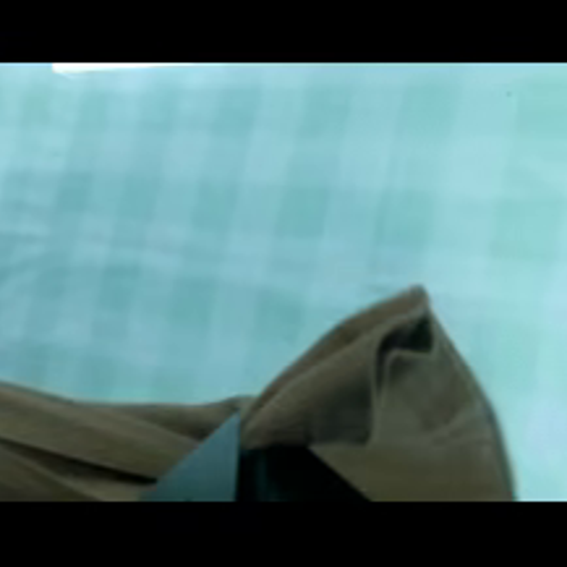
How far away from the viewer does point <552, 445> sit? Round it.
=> About 35cm.
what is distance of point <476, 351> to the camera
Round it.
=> About 38cm.
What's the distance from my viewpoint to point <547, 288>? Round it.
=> About 38cm.
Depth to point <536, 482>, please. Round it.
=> About 35cm.
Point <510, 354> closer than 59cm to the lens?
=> Yes.
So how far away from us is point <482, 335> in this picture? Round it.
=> About 38cm.
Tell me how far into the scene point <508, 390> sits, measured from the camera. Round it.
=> About 37cm.
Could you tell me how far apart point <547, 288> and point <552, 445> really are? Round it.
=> About 9cm.
